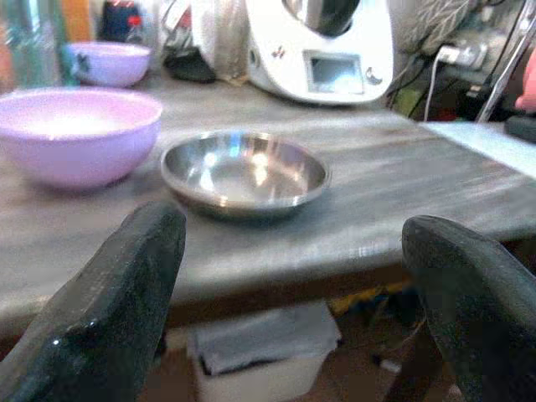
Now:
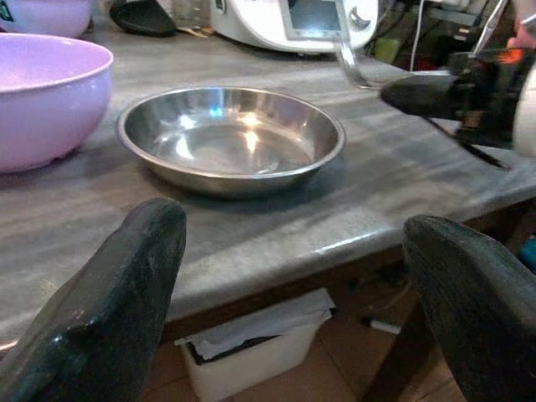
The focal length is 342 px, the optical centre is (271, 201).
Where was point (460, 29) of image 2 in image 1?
[471, 87]
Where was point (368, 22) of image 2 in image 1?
[381, 80]
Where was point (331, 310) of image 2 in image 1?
[338, 342]
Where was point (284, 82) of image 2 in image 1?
[300, 129]
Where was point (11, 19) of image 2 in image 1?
[87, 71]
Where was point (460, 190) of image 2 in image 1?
hidden
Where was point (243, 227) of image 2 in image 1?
[241, 241]
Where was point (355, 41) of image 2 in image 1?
[368, 95]
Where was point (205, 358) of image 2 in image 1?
[213, 373]
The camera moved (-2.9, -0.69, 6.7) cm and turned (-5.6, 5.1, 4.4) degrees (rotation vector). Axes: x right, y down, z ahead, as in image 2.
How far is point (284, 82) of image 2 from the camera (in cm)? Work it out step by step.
Match in image 1: (300, 129)
Lens distortion: small
Without the rotation = (300, 129) rotated by (5.6, -5.1, -4.4) degrees = (263, 93)
Parallax in x = 263 - 284 = -21 px
Pixels from centre = 263 - 271 = -8 px
Depth = (focal length * move right - pixels from centre * move ahead) / parallax = (342 * (-2.9) - (-8) * 6.7) / (-21) = (-991.8 - (-53.6)) / (-21) = -938.2 / (-21) = 44.7 cm
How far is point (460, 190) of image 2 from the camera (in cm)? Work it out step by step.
Match in image 1: hidden, so can't triangulate
Depth by eye: about 25.7 cm
